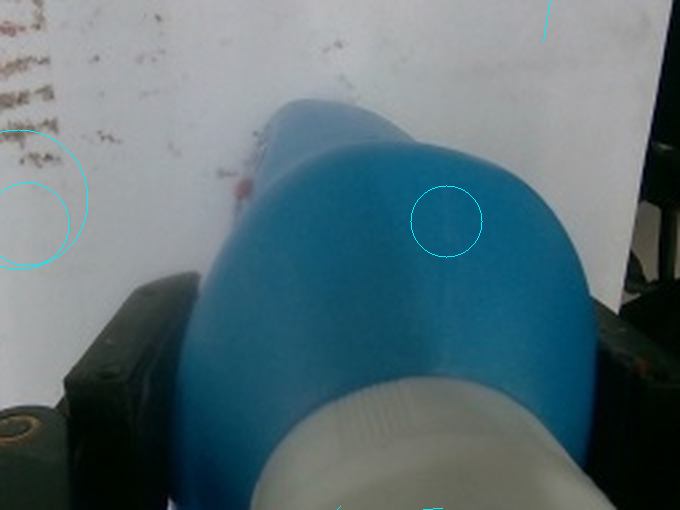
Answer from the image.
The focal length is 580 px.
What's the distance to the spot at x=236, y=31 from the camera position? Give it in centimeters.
It's about 18.3 cm away.

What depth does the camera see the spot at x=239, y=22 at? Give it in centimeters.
Maybe 18.3 cm.

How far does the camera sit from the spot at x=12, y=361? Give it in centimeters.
The camera is 20.1 cm from the spot at x=12, y=361.

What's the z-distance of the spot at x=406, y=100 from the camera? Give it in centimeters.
Approximately 19.7 cm.

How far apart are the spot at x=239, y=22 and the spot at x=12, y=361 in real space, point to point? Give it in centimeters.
About 14.3 cm, straight-line.

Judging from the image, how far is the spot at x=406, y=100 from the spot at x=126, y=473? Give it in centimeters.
Straight line: 15.7 cm.

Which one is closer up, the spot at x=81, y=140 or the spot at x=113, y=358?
Pretty sure it's the spot at x=113, y=358.

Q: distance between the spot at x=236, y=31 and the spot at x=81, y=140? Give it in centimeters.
Roughly 6.1 cm in a straight line.

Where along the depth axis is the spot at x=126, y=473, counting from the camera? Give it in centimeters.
Depth: 7.0 cm.

